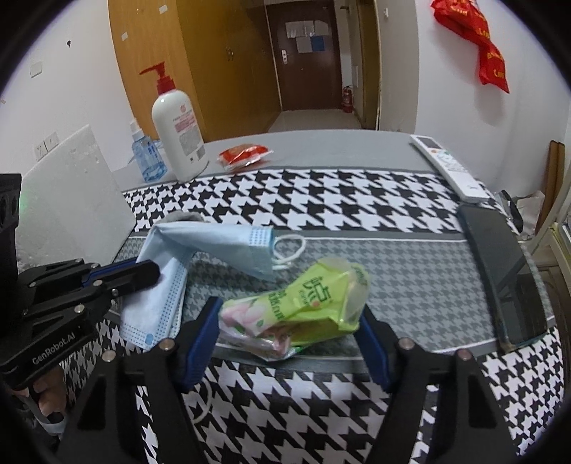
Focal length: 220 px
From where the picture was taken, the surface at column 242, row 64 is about 62.4 inches away.
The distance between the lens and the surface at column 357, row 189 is 9.4 inches.
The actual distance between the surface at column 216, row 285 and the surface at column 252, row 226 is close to 2.9 inches.
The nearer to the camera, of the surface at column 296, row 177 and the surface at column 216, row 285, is the surface at column 216, row 285.
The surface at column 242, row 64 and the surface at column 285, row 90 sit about 64.8 inches from each other.
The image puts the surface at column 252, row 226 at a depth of 5.1 inches.
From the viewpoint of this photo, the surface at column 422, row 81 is 28.1 inches away.
